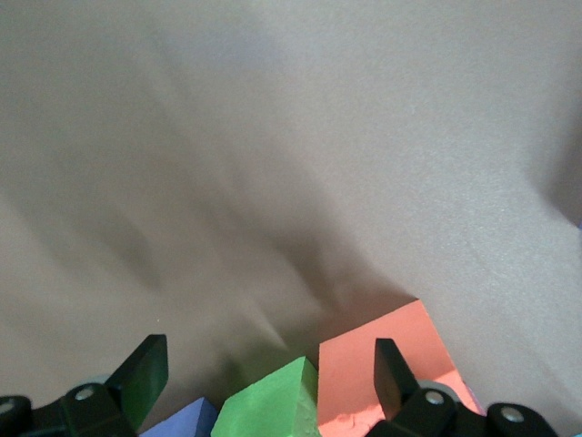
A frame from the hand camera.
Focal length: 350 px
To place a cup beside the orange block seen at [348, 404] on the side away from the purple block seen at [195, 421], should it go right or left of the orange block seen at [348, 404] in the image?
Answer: right
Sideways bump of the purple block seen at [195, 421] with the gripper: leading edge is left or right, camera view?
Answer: left
